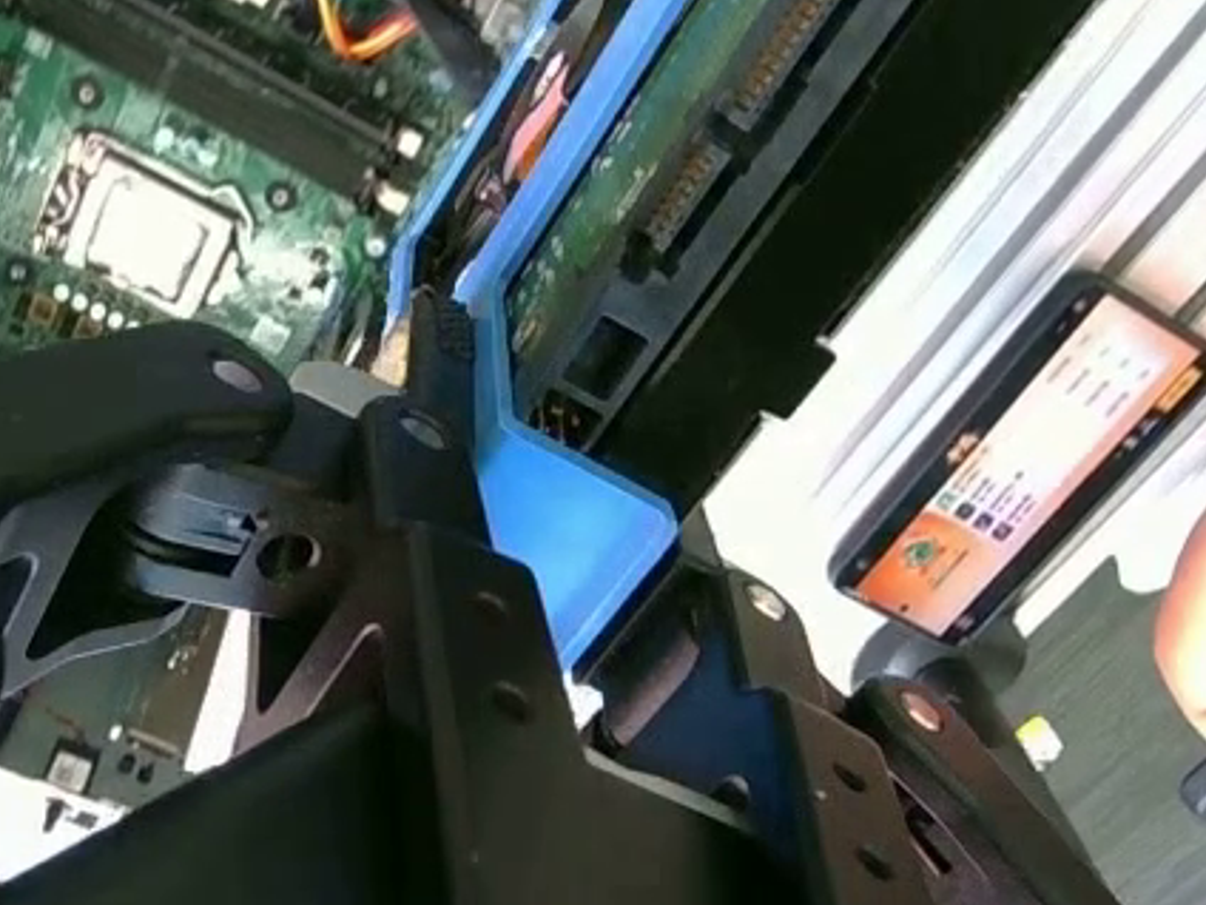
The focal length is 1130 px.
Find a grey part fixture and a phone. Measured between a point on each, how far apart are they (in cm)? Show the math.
Grey part fixture: at (1133, 169), depth ~ 41.9 cm
Phone: at (1085, 397), depth ~ 45.2 cm
Difference across the image ~ 8.3 cm
Depth difference = 45.2 - 41.9 = 3.3 cm
Straight-line distance = sqrt(difference across the image**2 + depth difference**2) = sqrt(8.3**2 + 3.3**2) = 8.9 cm
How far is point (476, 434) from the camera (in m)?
0.13
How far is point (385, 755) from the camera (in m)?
0.08
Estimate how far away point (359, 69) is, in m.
0.38
